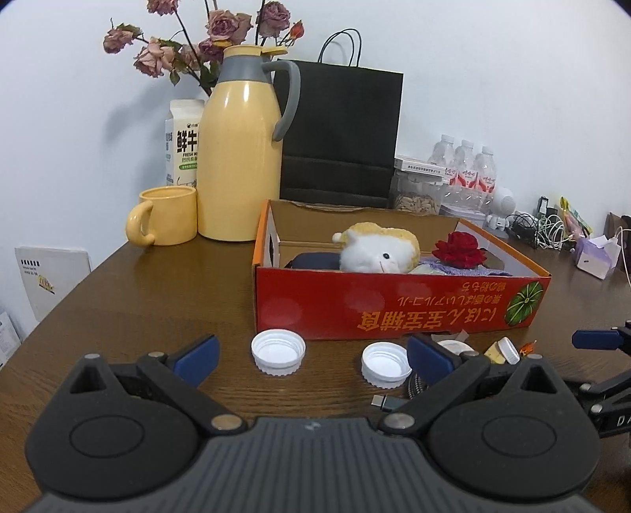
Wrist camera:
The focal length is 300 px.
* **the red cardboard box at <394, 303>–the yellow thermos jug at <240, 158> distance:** 30.0 centimeters
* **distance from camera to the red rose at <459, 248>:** 30.2 centimeters
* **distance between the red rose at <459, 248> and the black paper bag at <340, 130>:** 35.2 centimeters
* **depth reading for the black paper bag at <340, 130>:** 53.2 centimeters
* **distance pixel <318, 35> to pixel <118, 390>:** 73.2 centimeters
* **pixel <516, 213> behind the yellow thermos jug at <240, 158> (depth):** 29.3 centimeters
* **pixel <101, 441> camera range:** 4.2 centimeters
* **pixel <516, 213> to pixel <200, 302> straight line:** 82.7 centimeters
